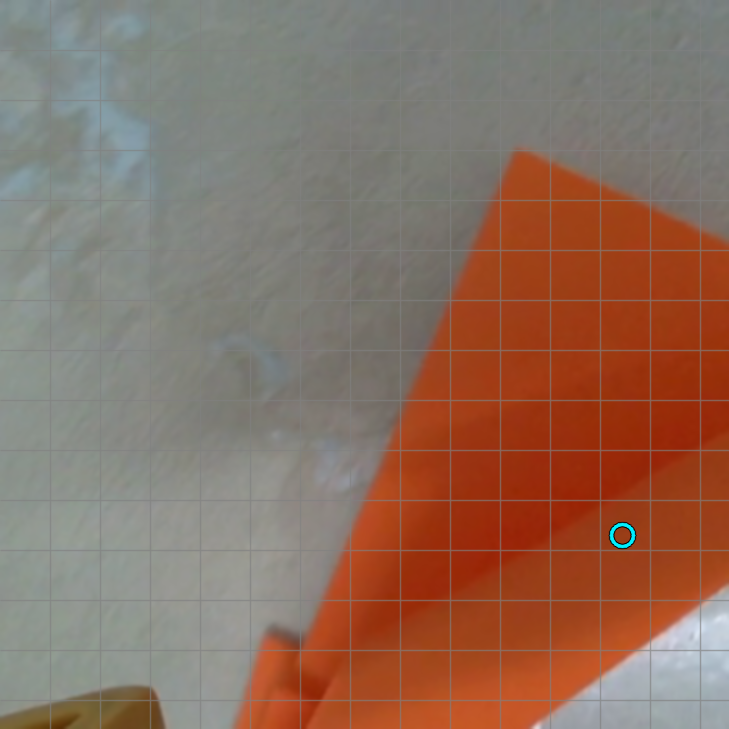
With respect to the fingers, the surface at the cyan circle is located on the right.
